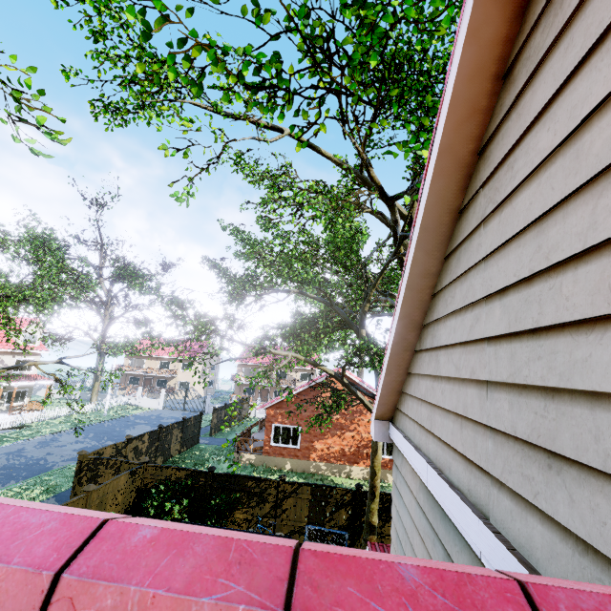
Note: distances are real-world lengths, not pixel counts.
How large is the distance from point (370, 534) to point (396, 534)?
26.2 ft

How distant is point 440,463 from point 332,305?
1094 cm

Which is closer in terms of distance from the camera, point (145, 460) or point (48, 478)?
point (145, 460)

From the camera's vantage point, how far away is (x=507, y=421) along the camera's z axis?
1548 mm

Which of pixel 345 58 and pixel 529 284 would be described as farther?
pixel 345 58

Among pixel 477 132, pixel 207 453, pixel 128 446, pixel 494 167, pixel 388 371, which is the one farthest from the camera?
pixel 207 453

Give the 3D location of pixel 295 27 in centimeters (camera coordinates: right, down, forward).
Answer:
(-19, -518, 568)

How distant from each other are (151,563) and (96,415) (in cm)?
4019

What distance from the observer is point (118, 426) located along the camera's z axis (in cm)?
2956

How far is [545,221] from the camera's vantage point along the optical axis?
136 centimetres

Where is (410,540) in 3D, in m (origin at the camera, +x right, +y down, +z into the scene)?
(1.14, 2.56, 3.33)

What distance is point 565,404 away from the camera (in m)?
1.18

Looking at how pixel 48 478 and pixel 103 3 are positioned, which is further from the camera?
pixel 48 478

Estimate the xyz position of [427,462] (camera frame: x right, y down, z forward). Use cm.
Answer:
(106, 136, 265)

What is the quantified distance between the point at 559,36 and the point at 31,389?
4254cm

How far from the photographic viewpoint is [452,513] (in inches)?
80.8

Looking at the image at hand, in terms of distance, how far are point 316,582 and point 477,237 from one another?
206 cm

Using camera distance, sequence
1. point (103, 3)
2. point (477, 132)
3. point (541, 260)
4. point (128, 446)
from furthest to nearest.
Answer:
point (128, 446) → point (103, 3) → point (477, 132) → point (541, 260)

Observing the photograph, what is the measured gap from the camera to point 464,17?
1.73 m

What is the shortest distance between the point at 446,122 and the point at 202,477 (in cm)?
1472

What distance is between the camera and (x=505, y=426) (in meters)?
1.56

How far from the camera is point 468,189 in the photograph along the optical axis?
2227 mm

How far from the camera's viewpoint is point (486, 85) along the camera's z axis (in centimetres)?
184
